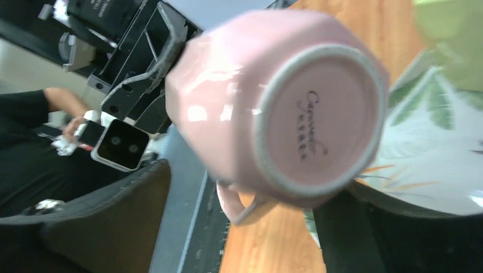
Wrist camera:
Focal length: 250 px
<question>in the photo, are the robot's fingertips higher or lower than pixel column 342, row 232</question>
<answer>higher</answer>
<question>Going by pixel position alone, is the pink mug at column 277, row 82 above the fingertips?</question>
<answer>yes</answer>
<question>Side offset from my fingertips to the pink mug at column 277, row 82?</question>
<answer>16 mm to the right</answer>
